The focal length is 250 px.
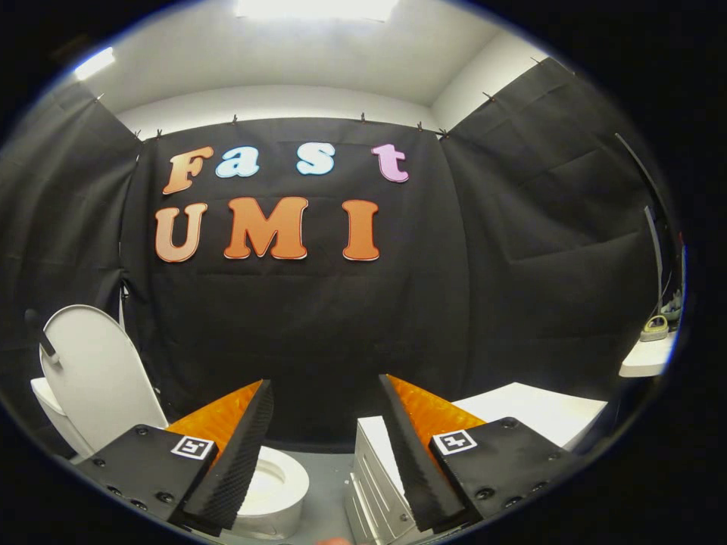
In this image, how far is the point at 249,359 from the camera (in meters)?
0.961

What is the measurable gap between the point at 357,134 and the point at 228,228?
0.896m

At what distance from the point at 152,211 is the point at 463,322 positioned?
1.753 m

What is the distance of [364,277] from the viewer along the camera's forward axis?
1.094 metres

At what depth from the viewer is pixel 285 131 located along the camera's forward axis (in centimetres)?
109.0

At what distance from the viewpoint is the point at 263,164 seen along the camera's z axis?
1050 millimetres

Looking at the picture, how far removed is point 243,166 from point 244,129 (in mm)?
320

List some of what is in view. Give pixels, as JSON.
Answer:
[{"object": "toilet bowl", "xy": [273, 484]}, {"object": "drawer cabinet", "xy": [375, 484]}]

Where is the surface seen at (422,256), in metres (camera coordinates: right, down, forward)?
(0.282, -0.090, 1.165)

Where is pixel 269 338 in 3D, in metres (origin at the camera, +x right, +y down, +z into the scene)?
(-0.400, 0.331, 0.988)

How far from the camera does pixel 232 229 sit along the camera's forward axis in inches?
39.07

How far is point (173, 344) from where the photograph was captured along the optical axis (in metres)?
0.906

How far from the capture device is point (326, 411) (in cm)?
100.4

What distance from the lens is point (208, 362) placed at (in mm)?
927

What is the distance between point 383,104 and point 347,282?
4.749 ft
